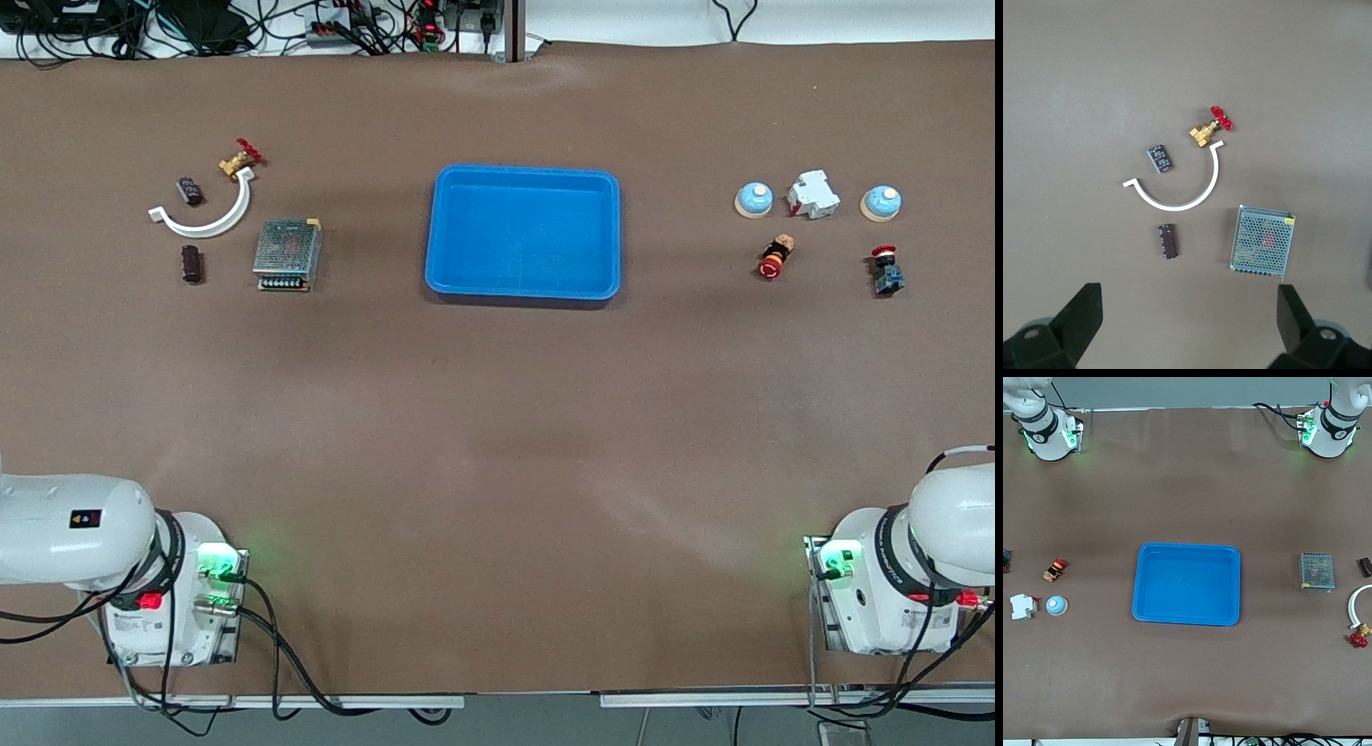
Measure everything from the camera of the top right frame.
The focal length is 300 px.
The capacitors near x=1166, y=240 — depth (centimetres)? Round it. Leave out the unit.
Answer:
57
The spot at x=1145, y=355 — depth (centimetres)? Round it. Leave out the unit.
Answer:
62
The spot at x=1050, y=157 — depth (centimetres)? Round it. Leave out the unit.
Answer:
58
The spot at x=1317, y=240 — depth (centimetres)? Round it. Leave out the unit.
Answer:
57
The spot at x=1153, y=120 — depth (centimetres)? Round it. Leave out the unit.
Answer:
56
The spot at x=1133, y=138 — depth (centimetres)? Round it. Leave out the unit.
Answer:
57
